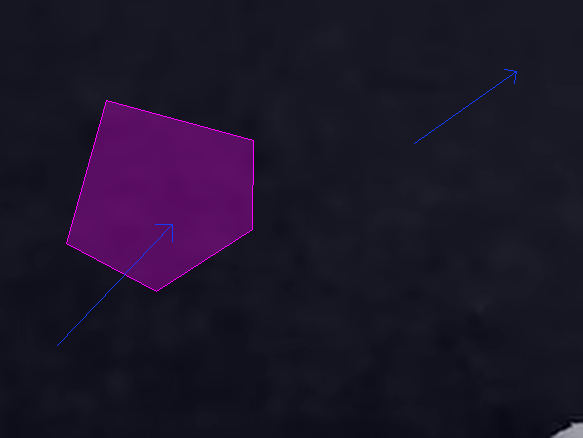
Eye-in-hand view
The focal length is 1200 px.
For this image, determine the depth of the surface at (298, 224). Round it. 9 in.
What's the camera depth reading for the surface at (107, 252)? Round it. 9 in.
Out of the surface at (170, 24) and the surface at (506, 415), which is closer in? The surface at (506, 415).
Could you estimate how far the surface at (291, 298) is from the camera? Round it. 9 in.
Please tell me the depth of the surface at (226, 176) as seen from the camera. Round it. 9 in.
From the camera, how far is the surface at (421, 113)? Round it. 10 in.
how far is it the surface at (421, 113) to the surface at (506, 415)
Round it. 3 in.
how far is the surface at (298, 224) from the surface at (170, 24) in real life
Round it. 2 in.
